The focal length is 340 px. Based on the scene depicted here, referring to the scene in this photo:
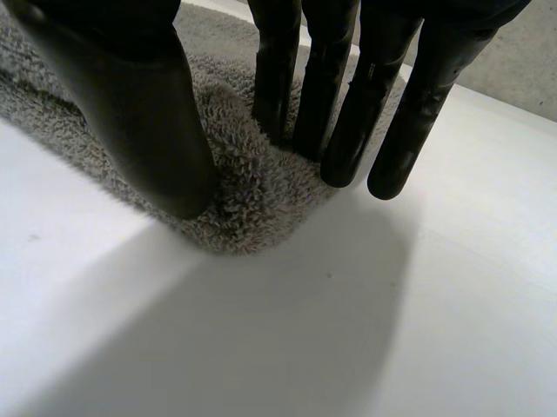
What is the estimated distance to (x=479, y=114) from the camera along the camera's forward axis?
0.483 m

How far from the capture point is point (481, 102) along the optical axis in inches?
21.01

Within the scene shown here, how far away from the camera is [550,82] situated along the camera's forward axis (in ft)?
1.762

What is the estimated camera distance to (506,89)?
1.865ft

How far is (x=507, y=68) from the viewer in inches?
21.91

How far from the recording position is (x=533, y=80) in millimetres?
546

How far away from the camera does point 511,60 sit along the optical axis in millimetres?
550

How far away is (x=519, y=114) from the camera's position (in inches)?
20.72

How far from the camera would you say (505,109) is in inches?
20.88
